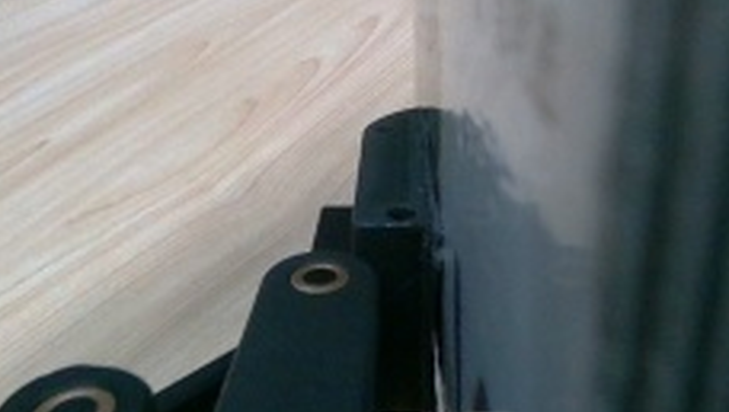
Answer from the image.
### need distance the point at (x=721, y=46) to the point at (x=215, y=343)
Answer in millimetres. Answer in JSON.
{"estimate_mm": 212}

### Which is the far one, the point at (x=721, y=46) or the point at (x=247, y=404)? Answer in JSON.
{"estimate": "point at (x=247, y=404)"}

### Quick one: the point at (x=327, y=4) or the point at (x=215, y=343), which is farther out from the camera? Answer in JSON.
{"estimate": "point at (x=327, y=4)"}

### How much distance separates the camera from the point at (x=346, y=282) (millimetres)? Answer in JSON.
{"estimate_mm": 81}

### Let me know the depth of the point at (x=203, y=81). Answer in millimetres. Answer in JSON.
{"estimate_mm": 347}

